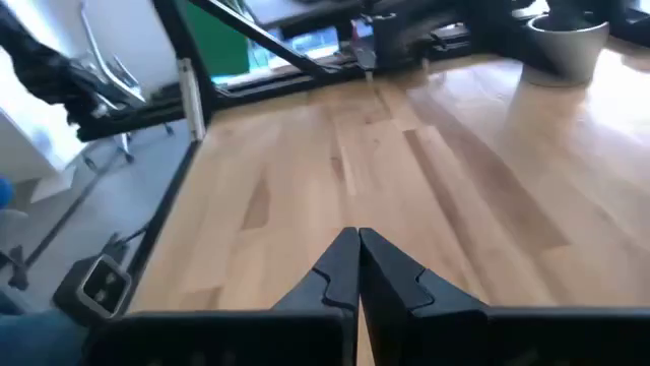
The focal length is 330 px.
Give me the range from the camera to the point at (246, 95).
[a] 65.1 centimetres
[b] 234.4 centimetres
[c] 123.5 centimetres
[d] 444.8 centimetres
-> [a]
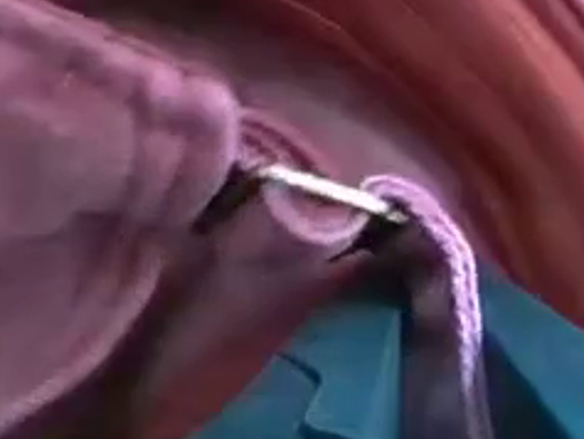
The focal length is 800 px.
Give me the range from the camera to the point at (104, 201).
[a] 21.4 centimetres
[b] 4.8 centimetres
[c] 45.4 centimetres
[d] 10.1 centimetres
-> [d]
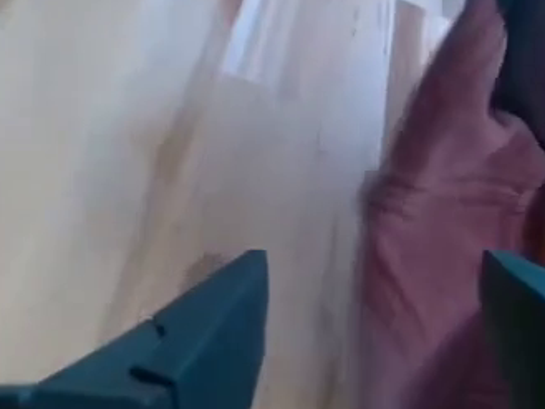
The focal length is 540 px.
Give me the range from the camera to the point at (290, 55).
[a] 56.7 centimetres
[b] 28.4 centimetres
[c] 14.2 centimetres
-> [b]
